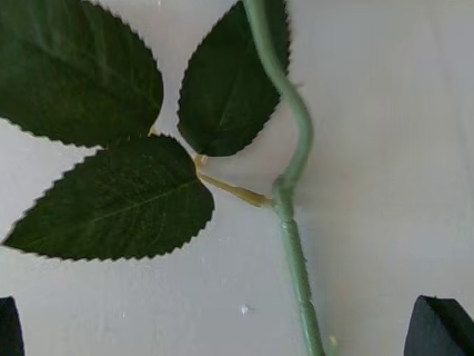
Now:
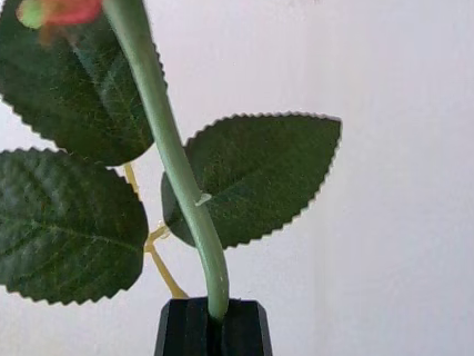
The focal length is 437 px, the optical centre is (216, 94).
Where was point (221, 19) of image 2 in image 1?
out of view
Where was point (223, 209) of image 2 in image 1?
moved
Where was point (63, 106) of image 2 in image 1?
moved
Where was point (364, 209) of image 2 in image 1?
out of view
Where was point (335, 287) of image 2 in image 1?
out of view
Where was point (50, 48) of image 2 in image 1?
moved
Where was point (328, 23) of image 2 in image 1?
out of view
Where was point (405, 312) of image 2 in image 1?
out of view
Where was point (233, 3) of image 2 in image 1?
out of view
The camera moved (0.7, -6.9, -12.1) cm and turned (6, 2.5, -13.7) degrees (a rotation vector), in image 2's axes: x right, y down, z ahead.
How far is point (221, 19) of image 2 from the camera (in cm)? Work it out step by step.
In image 1: out of view, so can't triangulate
Depth by eye: about 27.1 cm
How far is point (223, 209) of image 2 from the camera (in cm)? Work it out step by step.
In image 1: it moved, so can't triangulate
Depth by eye: about 9.7 cm
